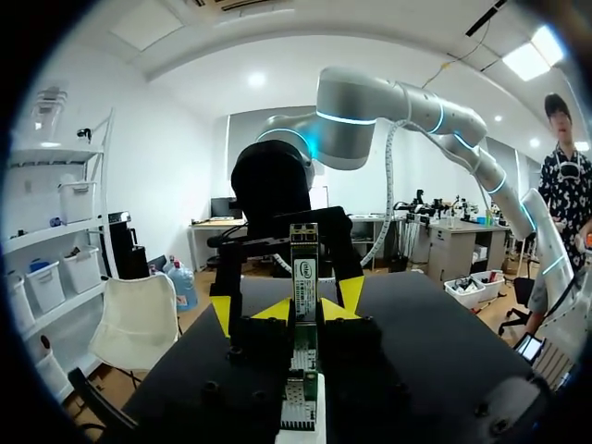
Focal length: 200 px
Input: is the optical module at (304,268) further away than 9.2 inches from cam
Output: no
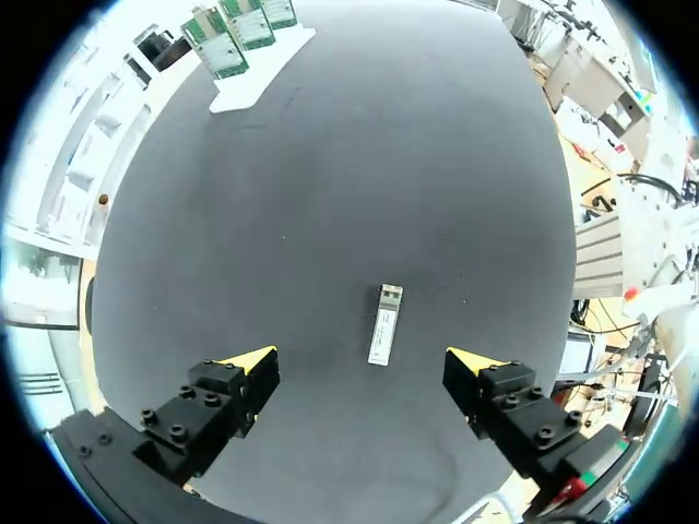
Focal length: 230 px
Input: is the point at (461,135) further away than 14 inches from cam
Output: no
